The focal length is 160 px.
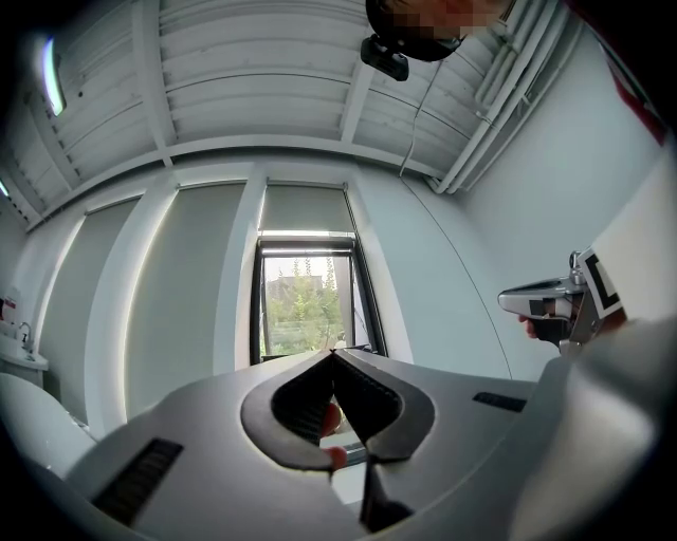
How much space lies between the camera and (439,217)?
1355mm

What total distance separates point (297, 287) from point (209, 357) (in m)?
0.729

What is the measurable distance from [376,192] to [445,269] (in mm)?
824

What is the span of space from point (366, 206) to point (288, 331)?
43.25 inches

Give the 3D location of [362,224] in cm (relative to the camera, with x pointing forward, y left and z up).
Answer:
(118.8, -19.2, 35.3)

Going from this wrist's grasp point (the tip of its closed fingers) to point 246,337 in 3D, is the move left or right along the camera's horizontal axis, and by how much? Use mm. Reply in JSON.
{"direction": "left", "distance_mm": 456}

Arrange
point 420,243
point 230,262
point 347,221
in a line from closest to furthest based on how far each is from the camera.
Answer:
point 230,262
point 420,243
point 347,221

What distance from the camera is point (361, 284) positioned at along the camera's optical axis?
1084 mm

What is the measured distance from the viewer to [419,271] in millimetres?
929

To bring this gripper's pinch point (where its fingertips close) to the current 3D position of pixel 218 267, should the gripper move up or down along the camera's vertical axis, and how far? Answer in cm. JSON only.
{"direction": "up", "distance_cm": 7.0}

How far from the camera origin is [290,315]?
3.783ft

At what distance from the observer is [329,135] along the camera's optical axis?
123.7cm

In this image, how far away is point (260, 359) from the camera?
0.735 metres

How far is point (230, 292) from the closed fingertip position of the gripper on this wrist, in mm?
687

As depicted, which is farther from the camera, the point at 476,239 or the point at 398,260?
the point at 476,239

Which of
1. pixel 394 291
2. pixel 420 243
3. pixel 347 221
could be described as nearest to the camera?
pixel 394 291

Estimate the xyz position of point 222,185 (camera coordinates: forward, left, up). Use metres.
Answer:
(1.164, 1.035, 0.772)

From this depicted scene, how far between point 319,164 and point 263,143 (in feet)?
1.722

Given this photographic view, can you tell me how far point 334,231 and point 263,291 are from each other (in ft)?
2.255

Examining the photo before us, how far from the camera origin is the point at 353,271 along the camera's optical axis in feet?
4.057

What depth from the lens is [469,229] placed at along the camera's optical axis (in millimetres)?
1432

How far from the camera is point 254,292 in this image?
0.886m

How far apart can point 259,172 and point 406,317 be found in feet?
4.593

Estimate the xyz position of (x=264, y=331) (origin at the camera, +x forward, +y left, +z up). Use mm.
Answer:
(1080, 532, -450)

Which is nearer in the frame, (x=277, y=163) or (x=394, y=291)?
(x=394, y=291)

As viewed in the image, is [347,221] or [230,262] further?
[347,221]

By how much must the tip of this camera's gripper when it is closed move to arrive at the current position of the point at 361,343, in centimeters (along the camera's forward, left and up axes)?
(109.4, -18.4, -53.6)
